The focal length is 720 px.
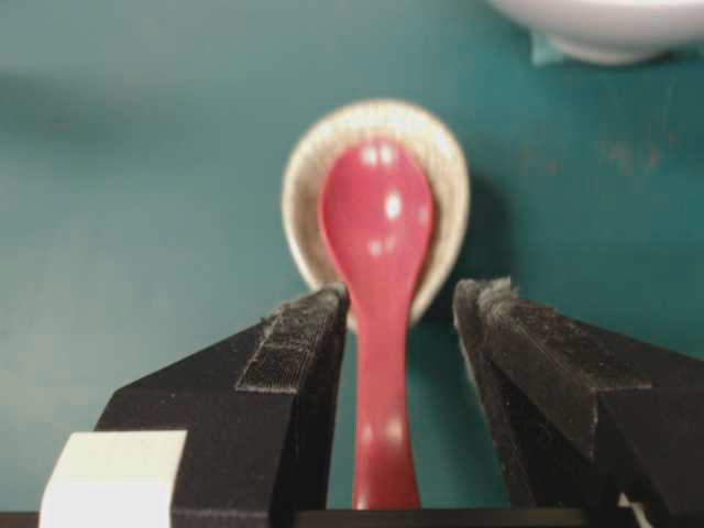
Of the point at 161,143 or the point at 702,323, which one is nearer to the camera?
the point at 702,323

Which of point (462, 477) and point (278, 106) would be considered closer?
point (462, 477)

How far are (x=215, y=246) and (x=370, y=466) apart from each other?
12.8cm

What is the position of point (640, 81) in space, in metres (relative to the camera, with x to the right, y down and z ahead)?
(0.117, -0.077, 0.286)

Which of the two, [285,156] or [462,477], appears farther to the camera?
[285,156]

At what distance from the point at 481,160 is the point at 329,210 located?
6.6cm

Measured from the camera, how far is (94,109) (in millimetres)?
327

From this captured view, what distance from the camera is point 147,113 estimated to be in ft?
1.050

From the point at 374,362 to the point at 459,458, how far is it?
46mm

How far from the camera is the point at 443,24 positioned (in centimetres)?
31.9

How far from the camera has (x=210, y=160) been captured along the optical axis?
11.81 inches

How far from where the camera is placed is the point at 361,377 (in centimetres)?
20.0

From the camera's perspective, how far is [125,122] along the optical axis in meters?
0.319

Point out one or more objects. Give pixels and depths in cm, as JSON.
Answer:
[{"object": "spoon", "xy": [380, 220], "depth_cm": 25.0}, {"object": "dish", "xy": [303, 187], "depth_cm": 25.4}]

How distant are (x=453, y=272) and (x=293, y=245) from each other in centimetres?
5.9

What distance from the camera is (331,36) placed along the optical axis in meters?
0.327

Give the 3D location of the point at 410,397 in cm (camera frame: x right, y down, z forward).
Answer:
(2.1, 4.1, 23.5)

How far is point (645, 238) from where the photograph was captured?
25.1cm
